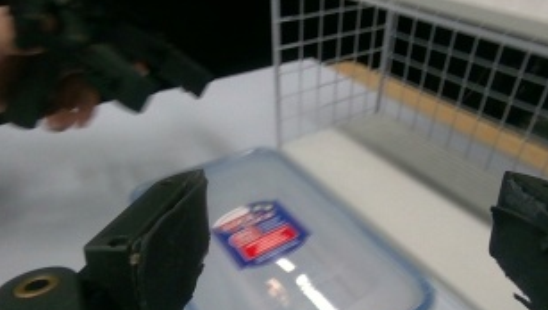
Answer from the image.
The point at [75, 255] has a depth from the camera of 321 millimeters.
The range from the camera to the point at [56, 212] is 366 millimeters.
The distance of the point at [131, 66] from the point at [206, 262] is about 121 millimeters.
Of the point at [188, 63] and the point at [477, 145], nearest the camera position is the point at [188, 63].
